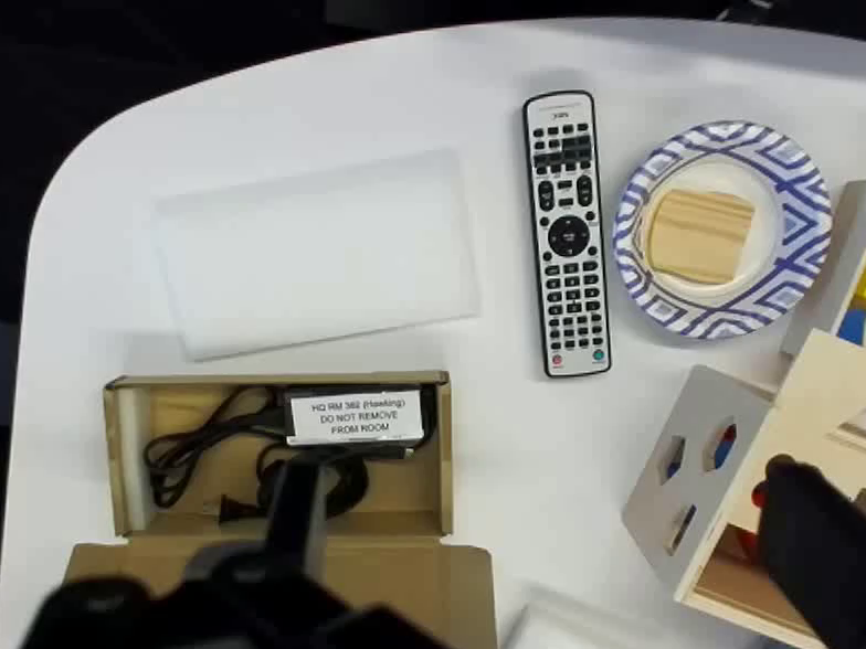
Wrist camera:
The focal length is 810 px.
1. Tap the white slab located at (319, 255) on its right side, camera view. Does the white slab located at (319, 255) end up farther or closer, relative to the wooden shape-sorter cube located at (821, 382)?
farther
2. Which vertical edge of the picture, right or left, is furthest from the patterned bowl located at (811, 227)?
left
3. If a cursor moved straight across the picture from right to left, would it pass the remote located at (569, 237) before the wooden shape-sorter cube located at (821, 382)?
no
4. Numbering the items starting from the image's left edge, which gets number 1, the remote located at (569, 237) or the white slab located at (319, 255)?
the white slab
